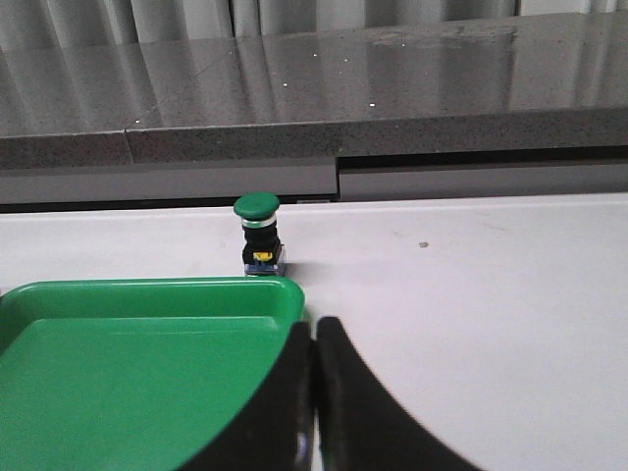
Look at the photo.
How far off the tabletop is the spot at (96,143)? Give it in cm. About 8.8 centimetres.
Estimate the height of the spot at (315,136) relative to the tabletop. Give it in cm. About 8.5 centimetres.
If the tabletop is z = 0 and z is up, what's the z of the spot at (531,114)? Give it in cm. About 9.6 centimetres.
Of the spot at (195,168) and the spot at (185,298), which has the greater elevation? The spot at (195,168).
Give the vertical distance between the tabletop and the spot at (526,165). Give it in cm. About 3.3 centimetres.
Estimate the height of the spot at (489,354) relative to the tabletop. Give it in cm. About 0.0 centimetres.
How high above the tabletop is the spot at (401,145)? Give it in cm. About 7.0 centimetres.
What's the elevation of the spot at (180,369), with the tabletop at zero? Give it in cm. About 0.0 centimetres.
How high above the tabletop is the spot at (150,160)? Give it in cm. About 6.5 centimetres.
